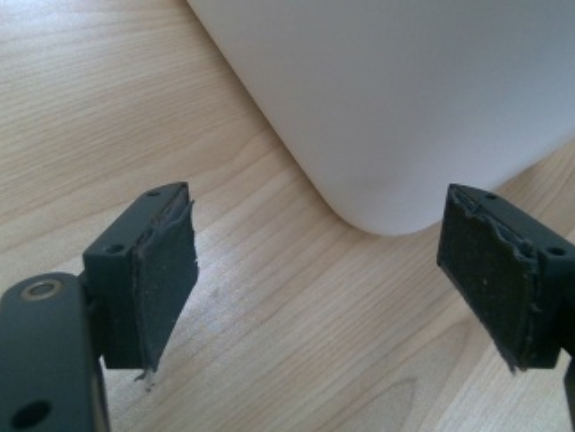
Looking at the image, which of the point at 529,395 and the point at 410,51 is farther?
the point at 529,395

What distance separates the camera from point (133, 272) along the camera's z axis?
73mm

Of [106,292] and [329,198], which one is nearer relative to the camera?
[106,292]

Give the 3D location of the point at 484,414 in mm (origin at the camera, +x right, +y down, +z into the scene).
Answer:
(79, 80, 154)

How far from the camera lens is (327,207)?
18.0 cm

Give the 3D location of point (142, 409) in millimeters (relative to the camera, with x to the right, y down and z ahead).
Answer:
(-47, 63, 126)

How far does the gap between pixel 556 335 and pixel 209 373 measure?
0.105 m

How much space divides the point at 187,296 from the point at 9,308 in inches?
1.68

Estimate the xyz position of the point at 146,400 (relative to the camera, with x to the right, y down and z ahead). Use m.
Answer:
(-0.046, 0.060, 0.127)

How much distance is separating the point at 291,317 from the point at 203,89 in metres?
0.118

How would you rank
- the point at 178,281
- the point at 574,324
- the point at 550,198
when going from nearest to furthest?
the point at 574,324 → the point at 178,281 → the point at 550,198

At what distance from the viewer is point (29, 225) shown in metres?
0.142

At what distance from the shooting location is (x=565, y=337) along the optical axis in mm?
73

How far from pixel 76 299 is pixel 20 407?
21 millimetres

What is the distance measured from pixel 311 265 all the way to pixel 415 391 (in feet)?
0.209

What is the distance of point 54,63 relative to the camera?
0.576 ft

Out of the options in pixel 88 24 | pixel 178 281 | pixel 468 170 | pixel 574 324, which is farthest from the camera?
pixel 88 24

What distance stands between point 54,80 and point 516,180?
0.798 ft

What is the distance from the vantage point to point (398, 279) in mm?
172

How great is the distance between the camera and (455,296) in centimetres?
17.6

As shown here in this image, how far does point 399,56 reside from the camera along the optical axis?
0.363 ft

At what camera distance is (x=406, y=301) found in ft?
0.553

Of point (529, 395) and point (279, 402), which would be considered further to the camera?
point (529, 395)
